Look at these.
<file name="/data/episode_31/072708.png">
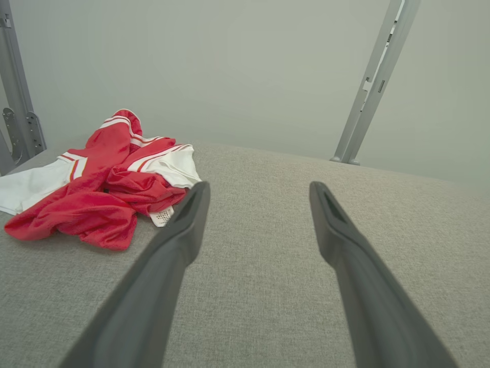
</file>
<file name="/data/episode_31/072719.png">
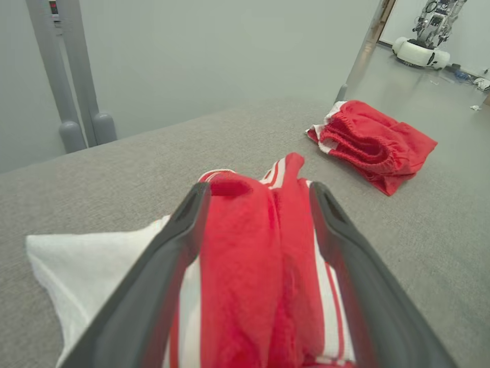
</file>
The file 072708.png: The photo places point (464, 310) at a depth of 9.3 inches.
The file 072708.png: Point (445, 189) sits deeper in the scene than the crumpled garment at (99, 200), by 8.6 inches.
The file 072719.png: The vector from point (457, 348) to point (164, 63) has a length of 27.0 inches.
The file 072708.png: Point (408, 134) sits 30.4 inches from the camera.
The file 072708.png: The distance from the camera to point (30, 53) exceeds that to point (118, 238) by 16.8 inches.
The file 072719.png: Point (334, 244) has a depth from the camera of 3.1 inches.
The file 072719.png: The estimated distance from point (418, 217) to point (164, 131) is 13.6 inches.
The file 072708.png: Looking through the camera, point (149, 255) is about 2.8 inches away.
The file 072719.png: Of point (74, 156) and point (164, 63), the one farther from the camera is point (164, 63).
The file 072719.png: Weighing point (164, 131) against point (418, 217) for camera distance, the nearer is point (418, 217).
